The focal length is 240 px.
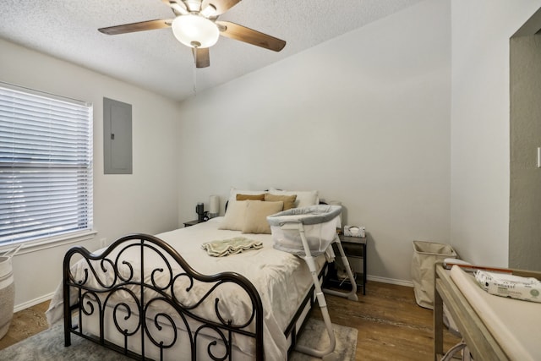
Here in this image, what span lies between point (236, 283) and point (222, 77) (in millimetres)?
3150

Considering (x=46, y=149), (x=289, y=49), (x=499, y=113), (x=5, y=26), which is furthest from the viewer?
(x=289, y=49)

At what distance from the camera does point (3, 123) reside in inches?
84.7

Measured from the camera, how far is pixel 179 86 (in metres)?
3.56

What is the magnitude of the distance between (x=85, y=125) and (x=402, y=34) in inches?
151

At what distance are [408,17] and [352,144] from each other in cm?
152

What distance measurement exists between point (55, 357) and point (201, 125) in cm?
312

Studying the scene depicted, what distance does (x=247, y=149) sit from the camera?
354cm

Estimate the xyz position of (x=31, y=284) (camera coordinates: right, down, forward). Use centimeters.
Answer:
(-234, 102, 232)

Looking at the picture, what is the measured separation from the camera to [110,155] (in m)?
3.01

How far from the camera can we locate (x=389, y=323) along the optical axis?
2.02 metres

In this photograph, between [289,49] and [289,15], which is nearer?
[289,15]

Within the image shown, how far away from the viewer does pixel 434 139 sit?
8.48 feet

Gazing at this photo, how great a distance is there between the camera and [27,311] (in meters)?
2.20

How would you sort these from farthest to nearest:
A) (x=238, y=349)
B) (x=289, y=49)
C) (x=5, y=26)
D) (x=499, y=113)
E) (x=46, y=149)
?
(x=289, y=49) > (x=46, y=149) > (x=5, y=26) > (x=499, y=113) > (x=238, y=349)

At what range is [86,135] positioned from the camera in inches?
110

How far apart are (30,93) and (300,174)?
2983 mm

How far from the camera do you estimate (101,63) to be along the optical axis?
2.71 metres

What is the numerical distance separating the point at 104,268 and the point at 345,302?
213cm

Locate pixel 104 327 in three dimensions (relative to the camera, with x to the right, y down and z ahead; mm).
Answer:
(-1131, 1001, 1612)

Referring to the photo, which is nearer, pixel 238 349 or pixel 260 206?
pixel 238 349

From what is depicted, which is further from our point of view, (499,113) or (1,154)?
(1,154)

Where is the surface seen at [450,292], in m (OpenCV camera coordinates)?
(0.82, 0.51, 1.09)
